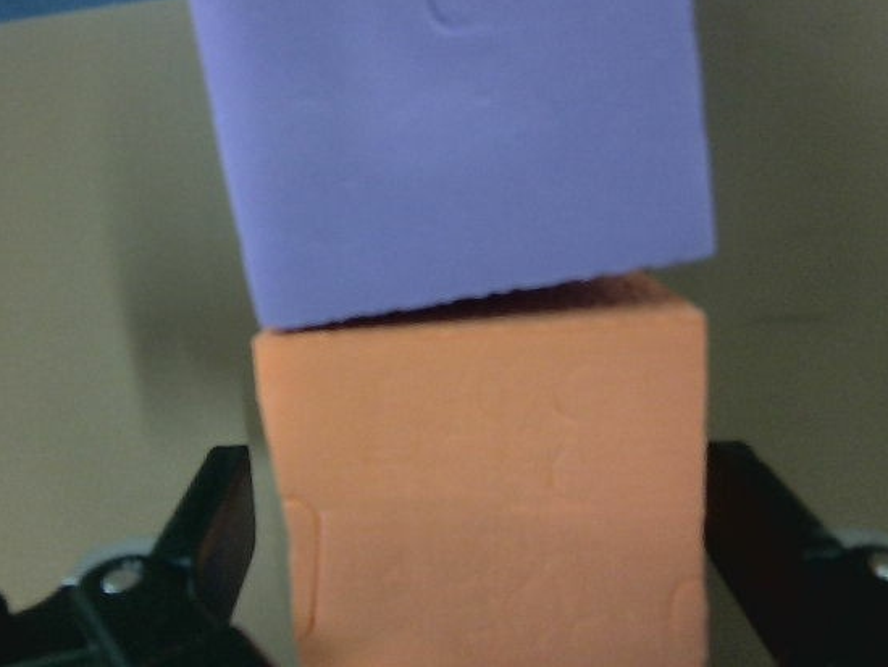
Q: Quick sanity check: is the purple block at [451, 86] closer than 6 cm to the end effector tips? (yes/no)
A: No
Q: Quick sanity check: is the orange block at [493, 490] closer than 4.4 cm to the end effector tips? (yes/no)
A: No
